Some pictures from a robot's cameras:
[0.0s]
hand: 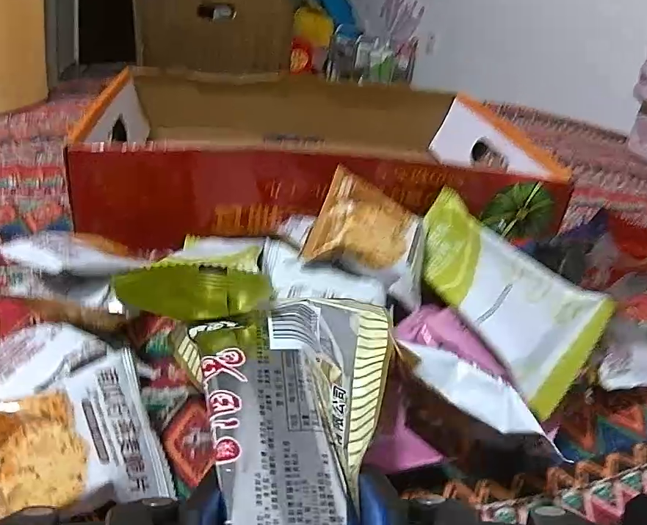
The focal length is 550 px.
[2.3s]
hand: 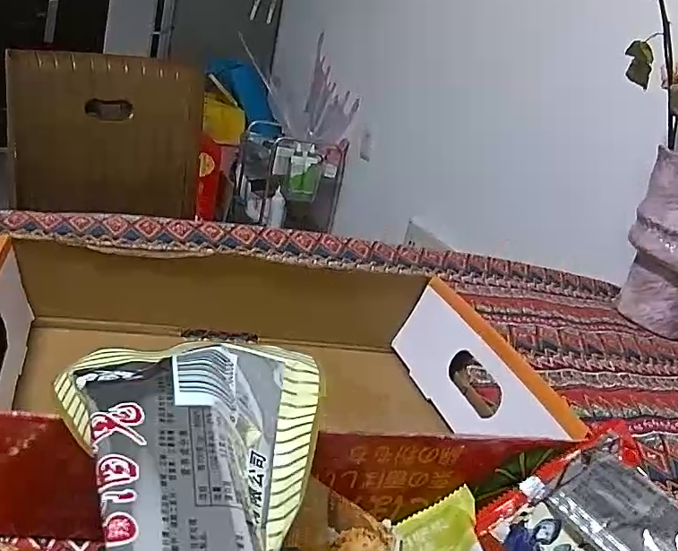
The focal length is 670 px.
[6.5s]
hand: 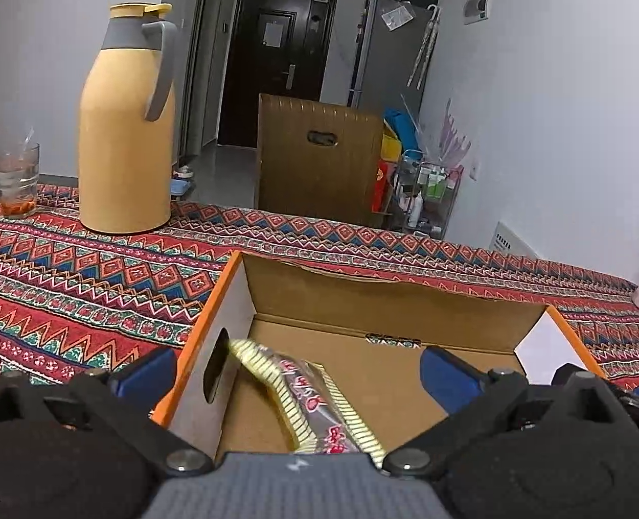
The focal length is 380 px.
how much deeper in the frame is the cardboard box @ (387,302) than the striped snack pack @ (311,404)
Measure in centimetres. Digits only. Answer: 14.8
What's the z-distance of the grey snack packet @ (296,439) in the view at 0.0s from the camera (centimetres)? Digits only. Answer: 12.0
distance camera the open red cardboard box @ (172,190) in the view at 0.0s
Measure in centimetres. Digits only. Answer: 30.7
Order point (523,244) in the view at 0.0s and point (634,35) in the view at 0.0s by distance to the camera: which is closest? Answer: point (523,244) in the view at 0.0s
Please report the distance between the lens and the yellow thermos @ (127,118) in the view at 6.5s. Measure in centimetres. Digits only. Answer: 40.0
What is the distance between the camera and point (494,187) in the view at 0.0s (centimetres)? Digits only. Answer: 33.7
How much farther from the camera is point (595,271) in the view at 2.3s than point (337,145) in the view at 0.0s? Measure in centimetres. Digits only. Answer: 62.4
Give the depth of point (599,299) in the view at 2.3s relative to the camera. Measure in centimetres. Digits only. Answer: 92.2
